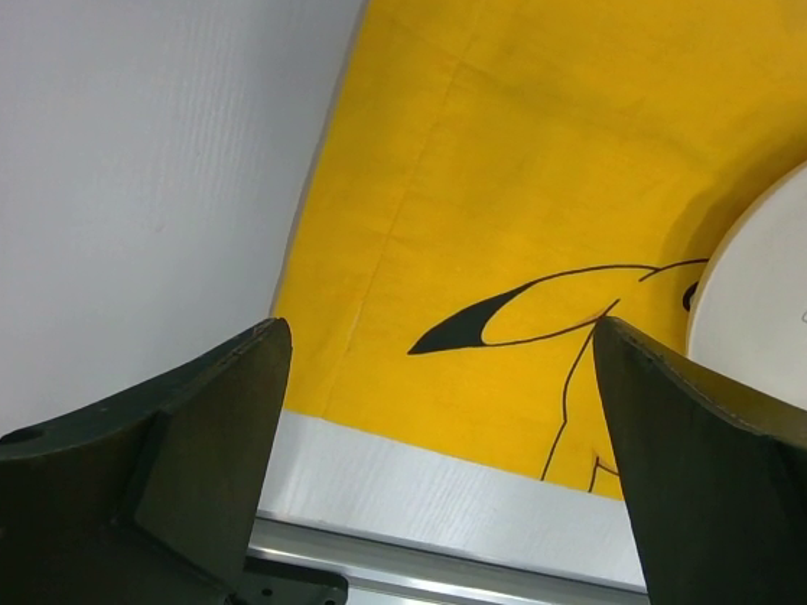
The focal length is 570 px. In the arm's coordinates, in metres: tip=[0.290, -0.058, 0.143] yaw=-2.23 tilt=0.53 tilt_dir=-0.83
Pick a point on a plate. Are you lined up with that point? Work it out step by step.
Plate: at (793, 301)
Where the gripper would land: (416, 210)
Offset right in the picture ≈ 0.198 m
Offset up in the picture ≈ -0.054 m
Picture right, in the arm's axes = (cos(yaw), sin(yaw)) = (cos(-2.23), sin(-2.23)) = (-0.612, -0.790)
Picture up, in the arm's axes = (-sin(yaw), cos(yaw)) = (0.790, -0.612)
Move = offset right · picture right + offset up · picture up = 0.198 · (-0.612, -0.790) + (-0.054) · (0.790, -0.612) = (-0.164, -0.123) m
Goal = tip + move = (0.290, -0.058) + (-0.164, -0.123) = (0.126, -0.181) m
Length of the move = √((-0.164)² + (-0.123)²) = 0.205 m
Lined up (within 0.02 m)? 0.205 ≥ 0.02, so no
